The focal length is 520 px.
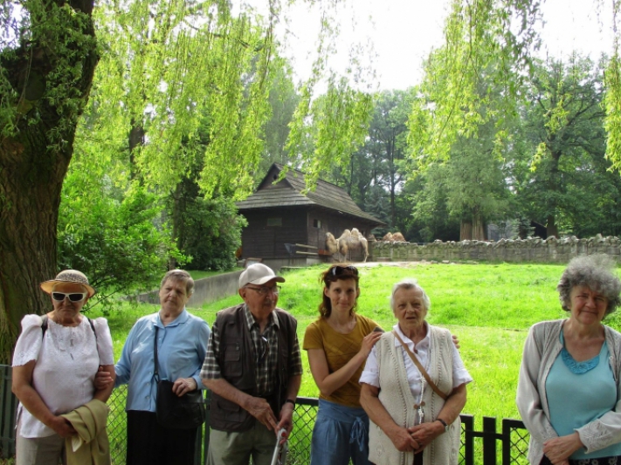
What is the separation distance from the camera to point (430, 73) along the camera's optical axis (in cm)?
510

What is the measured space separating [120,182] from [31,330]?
4.95m

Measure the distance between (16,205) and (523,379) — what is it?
4842mm

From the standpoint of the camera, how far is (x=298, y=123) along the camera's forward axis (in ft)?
17.0

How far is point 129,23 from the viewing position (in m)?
6.40

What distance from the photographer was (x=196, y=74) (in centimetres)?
586

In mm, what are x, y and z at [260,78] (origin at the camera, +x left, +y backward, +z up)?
(542, -5698, 1674)

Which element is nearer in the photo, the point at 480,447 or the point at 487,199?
the point at 480,447

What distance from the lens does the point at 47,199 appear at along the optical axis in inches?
213

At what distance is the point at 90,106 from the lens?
693 cm

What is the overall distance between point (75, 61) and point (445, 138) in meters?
3.69

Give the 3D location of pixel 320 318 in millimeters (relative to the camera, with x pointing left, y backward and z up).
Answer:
(-62, -3371, -557)

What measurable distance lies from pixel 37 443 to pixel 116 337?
22.0ft

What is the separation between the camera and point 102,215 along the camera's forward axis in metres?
10.2

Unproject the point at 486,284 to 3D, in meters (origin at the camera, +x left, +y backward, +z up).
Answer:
(-5.25, -15.68, -1.57)

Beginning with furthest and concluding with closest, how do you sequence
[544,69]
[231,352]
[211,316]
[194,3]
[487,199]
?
[487,199] → [211,316] → [194,3] → [544,69] → [231,352]

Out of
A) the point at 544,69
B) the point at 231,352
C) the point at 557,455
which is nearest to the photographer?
the point at 557,455

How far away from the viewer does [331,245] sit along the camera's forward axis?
26.8 metres

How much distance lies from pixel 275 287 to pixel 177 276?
777 mm

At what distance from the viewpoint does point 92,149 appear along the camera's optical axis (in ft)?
22.5

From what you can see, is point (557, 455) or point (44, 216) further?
point (44, 216)

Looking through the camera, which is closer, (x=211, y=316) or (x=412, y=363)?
(x=412, y=363)

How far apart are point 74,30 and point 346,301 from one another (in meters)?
3.92
